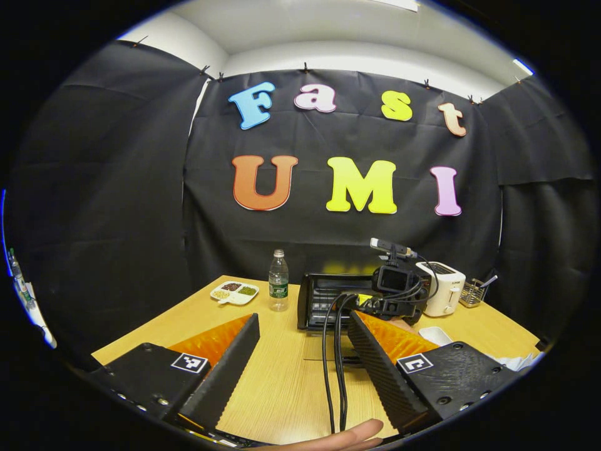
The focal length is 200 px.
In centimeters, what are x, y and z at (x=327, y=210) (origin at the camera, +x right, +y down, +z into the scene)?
(12.3, -7.6, 89.9)

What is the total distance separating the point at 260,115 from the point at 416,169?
851 millimetres

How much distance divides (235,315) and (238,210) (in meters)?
0.561

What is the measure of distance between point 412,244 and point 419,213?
17.1 centimetres

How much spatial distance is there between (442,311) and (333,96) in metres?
1.210

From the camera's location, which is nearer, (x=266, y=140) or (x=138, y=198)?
(x=138, y=198)

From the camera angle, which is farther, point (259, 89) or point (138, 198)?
point (259, 89)

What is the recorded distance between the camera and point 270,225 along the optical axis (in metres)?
0.915

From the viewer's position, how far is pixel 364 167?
87.7cm

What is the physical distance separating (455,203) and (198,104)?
61.04 inches

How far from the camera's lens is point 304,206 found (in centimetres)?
90.5

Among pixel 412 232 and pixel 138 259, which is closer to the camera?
pixel 138 259

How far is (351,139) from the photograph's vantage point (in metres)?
0.876

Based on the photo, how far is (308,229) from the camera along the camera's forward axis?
905 millimetres

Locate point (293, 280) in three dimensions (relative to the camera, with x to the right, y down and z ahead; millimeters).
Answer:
(-35, 300, 923)

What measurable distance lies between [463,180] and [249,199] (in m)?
1.125

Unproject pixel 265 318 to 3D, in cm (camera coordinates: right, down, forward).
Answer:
(-10.7, 31.0, 52.7)

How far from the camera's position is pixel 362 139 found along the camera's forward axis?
869 millimetres

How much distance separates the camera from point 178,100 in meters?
0.704

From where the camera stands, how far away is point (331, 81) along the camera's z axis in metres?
0.855

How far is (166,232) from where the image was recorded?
2.632 feet
